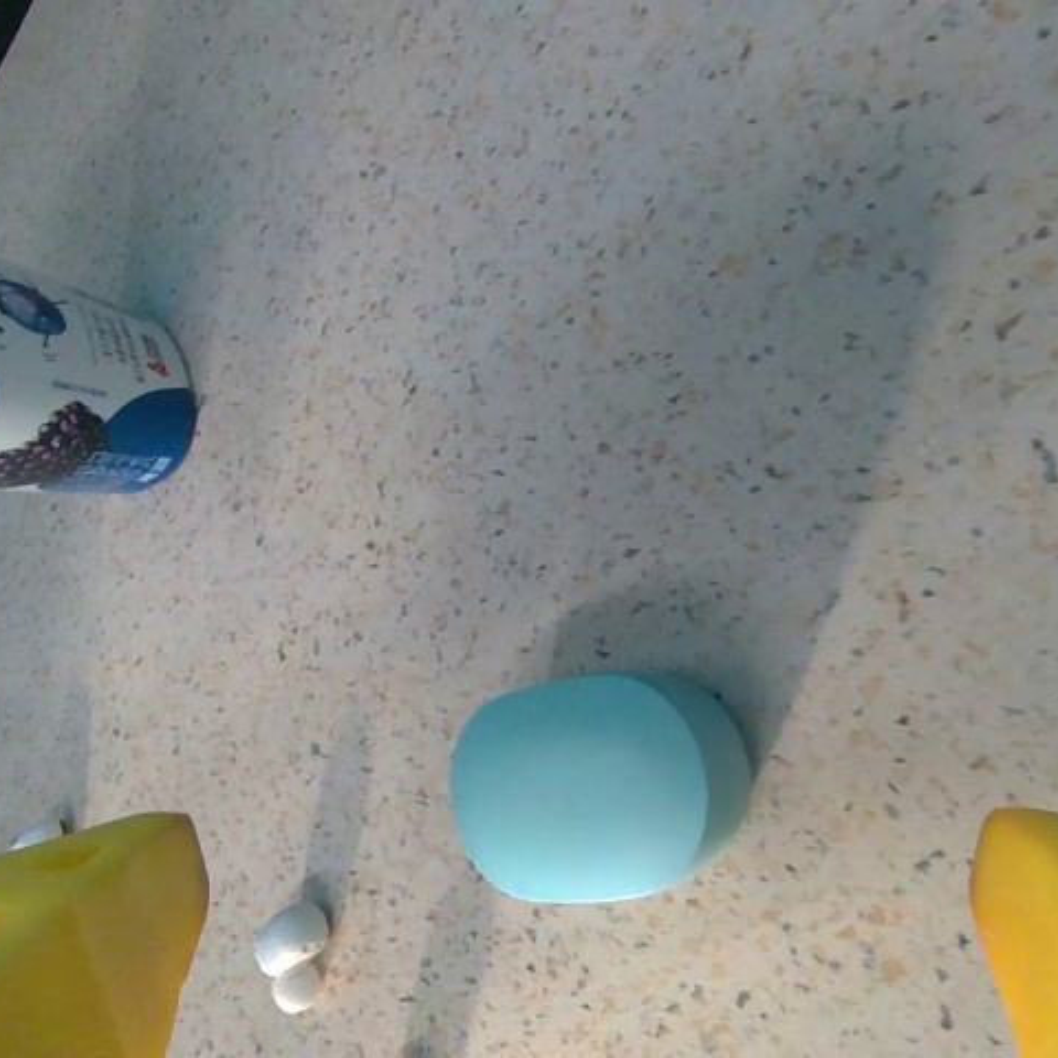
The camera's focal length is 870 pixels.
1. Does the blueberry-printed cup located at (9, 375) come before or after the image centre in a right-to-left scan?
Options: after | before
after
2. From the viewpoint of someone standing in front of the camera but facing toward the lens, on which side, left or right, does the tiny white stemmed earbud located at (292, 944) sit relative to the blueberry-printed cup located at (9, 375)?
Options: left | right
left
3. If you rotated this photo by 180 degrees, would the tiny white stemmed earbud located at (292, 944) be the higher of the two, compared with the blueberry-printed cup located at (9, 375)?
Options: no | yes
yes
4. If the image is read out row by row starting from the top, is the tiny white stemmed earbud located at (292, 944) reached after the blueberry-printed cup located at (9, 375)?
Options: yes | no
yes
